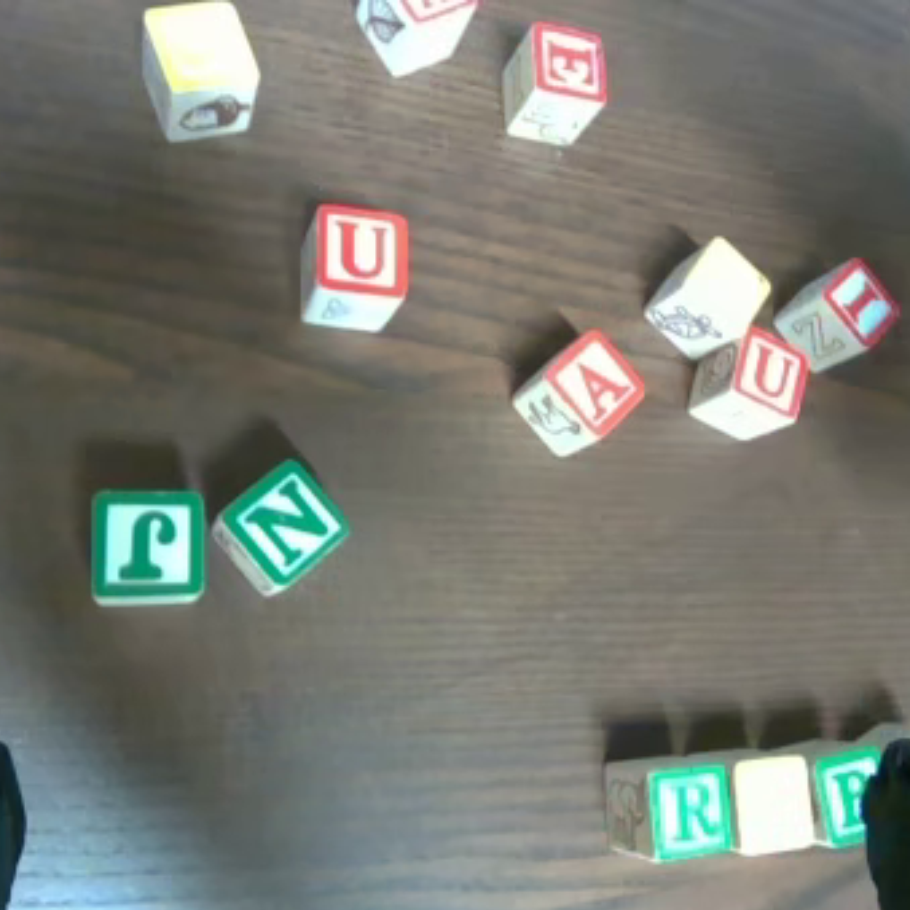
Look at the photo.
[INFO] the numbered cube seen at (557, 68) axial distance ahead of gripper: 29.1 cm
[INFO] remaining TCP advance to the red-lettered cube seen at (355, 267): 21.5 cm
[INFO] the numbered cube seen at (557, 68) left/right of gripper: right
[INFO] the red-lettered cube seen at (355, 267) side relative to gripper (left/right): left
